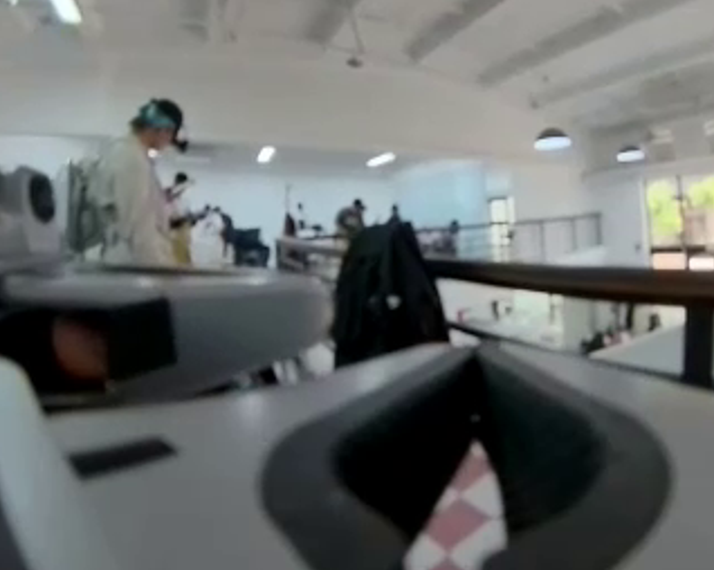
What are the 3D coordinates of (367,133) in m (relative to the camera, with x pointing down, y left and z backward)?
(-1.979, -0.054, -4.274)

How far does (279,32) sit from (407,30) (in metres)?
1.693

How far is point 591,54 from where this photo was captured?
124.19 inches

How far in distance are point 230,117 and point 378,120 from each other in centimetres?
189.3

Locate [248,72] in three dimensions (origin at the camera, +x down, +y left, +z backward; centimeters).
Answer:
(-247.1, 150.8, -378.9)

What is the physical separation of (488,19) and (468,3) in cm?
35.4

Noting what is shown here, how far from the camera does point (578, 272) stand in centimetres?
62.6

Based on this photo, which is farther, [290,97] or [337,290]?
[290,97]

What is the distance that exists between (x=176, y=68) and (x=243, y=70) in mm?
821

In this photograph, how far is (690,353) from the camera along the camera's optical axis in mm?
437

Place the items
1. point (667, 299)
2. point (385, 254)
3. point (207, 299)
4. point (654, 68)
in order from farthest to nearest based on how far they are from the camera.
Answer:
point (654, 68) > point (385, 254) > point (667, 299) > point (207, 299)

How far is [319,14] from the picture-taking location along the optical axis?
3.307 m

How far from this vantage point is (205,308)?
90mm

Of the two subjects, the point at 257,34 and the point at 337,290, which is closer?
the point at 337,290

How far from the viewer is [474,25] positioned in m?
3.213

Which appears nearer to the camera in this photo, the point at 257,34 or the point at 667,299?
the point at 667,299

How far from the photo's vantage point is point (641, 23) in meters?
2.193

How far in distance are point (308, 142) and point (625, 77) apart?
4.707m

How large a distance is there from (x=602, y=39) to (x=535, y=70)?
1.252m

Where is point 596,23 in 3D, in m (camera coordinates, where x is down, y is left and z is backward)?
(-3.147, -2.774, -2.582)

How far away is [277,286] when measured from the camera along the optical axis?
107 mm

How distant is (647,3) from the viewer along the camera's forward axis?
1917mm

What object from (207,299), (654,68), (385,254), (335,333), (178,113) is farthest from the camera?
(654,68)
